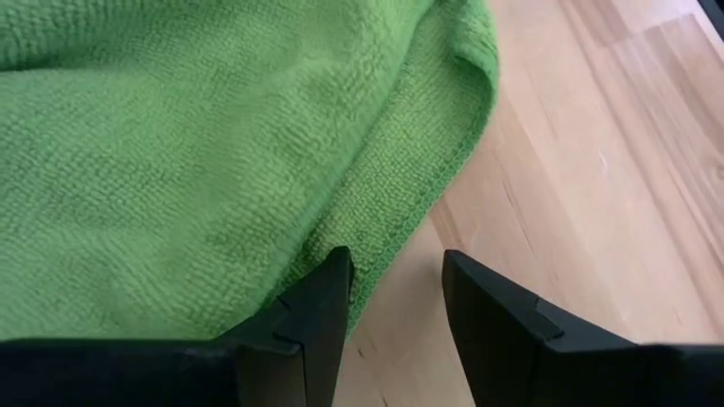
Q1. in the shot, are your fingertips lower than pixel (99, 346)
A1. No.

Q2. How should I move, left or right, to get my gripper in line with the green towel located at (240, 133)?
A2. Hmm, left.

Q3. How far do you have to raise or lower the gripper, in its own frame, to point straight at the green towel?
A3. Shift 3.9 cm up to line up.

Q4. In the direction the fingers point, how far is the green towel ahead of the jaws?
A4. Approximately 1.0 cm.

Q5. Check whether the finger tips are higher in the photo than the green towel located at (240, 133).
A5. No.

